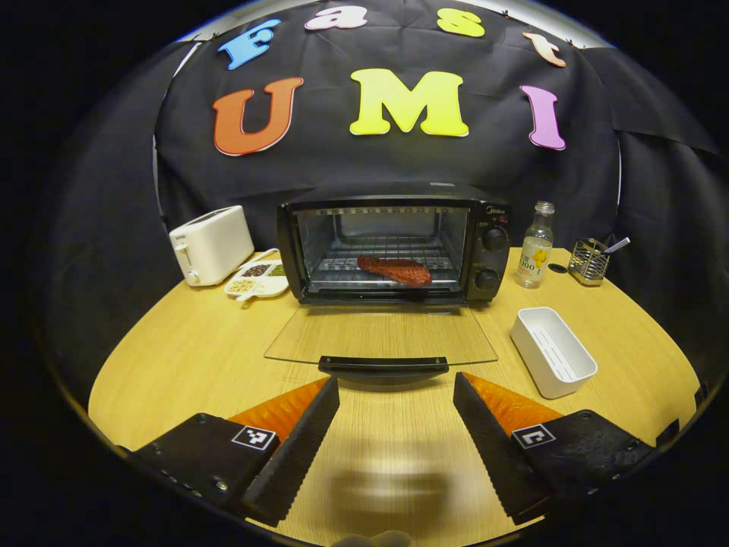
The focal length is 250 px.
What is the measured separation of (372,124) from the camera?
55.4cm

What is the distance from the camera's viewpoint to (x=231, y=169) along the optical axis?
1.958ft

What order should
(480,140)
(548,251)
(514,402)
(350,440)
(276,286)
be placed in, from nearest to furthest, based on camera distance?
(514,402), (350,440), (548,251), (276,286), (480,140)

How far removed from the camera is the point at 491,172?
0.580 meters

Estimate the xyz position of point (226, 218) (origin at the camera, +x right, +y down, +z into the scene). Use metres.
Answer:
(-0.342, -0.152, 0.513)

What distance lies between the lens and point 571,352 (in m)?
0.205

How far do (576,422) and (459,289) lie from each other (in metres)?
0.316

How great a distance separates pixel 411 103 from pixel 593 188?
2.358 ft

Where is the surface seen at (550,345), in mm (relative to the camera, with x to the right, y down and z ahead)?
(250, 113, 247)

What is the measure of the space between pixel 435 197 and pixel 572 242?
29.15 inches

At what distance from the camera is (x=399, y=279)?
347 mm

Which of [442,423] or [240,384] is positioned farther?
[240,384]

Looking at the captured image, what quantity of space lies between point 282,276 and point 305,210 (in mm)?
215

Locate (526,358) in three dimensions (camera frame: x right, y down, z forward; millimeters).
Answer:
(198, 122, 235)

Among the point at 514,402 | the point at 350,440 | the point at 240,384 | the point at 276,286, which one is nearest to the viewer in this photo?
the point at 514,402

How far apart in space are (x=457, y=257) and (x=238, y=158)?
0.685 meters

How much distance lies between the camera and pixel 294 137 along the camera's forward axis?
0.570 metres

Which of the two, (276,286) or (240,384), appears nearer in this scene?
(240,384)

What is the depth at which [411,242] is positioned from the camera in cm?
52.0

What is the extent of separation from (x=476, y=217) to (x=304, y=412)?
1.009 ft

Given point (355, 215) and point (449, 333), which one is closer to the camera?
point (449, 333)

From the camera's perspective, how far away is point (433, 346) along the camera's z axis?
0.299 m

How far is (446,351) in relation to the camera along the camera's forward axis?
0.937 ft
